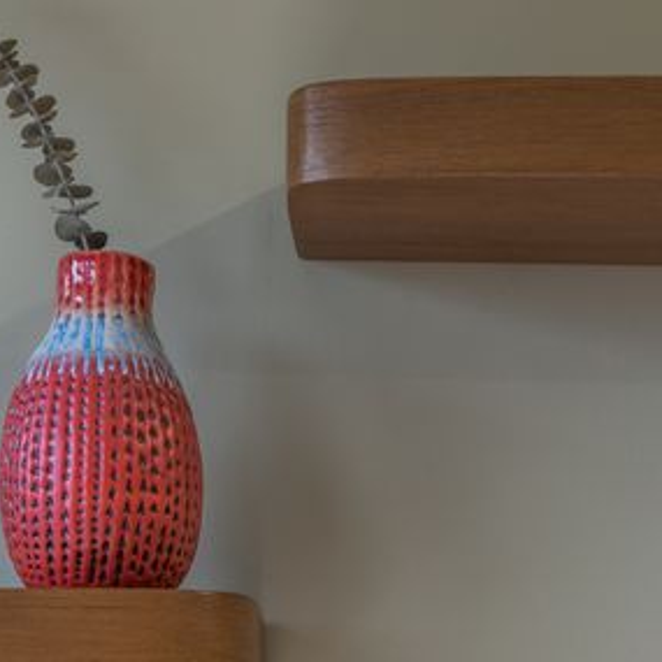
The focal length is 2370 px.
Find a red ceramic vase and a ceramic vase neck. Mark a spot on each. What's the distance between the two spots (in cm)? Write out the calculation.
Red ceramic vase: pixel (101, 440), depth ≈ 148.4 cm
Ceramic vase neck: pixel (105, 282), depth ≈ 154.3 cm
Difference across the image ≈ 9.8 cm
Depth difference = 154.3 − 148.4 = 5.9 cm
Total distance = √(difference across the image² + depth difference²) = √(9.8² + 5.9²) = 11.4 cm
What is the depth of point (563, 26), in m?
1.770
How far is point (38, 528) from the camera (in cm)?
147.6
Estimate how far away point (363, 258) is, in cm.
170.8
